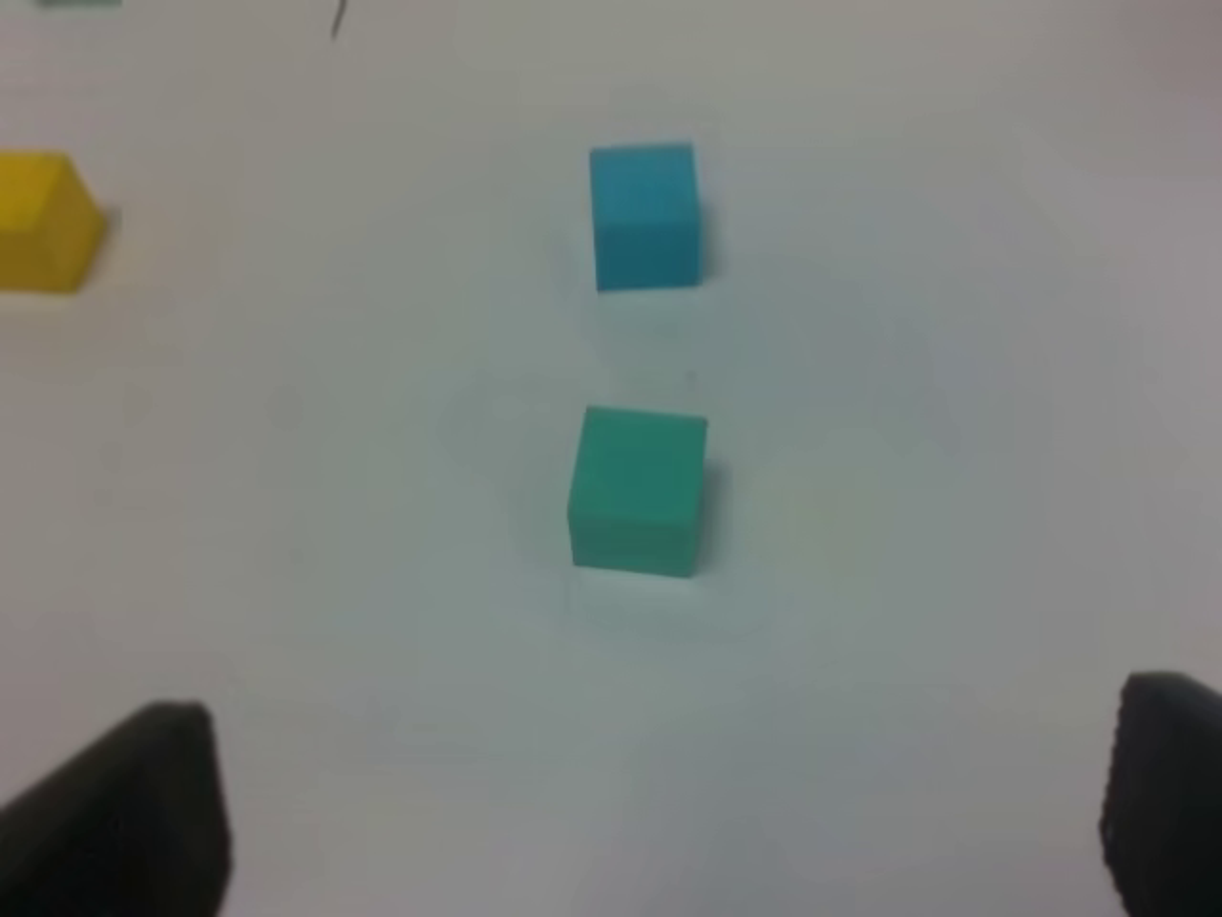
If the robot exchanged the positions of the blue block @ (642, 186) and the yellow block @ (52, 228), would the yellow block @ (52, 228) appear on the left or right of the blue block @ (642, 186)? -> right
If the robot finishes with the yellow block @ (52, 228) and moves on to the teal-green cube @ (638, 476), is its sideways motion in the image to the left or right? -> right
